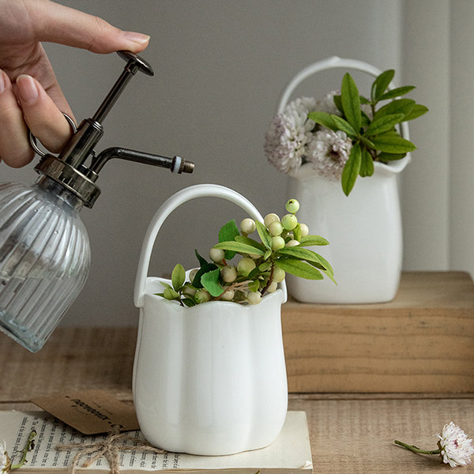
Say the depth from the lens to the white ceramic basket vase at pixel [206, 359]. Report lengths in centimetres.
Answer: 54.4 cm
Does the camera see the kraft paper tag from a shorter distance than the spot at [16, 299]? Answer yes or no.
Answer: no
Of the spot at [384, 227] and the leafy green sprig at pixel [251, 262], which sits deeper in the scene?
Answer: the spot at [384, 227]
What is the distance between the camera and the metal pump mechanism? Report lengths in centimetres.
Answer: 49.6 cm
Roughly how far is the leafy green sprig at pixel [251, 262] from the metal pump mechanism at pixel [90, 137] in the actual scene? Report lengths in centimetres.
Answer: 11.0 cm
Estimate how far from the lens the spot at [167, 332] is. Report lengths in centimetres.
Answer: 54.9 cm
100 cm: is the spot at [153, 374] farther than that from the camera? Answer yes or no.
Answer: no
